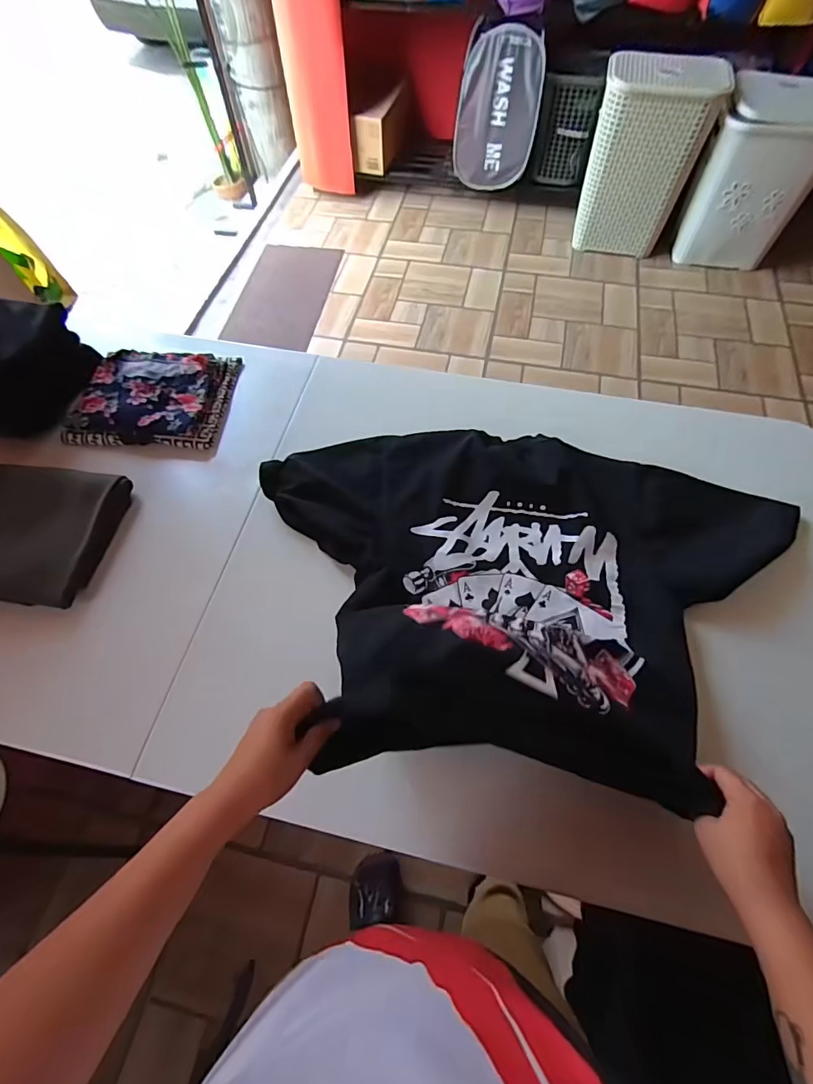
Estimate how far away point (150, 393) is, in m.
0.820
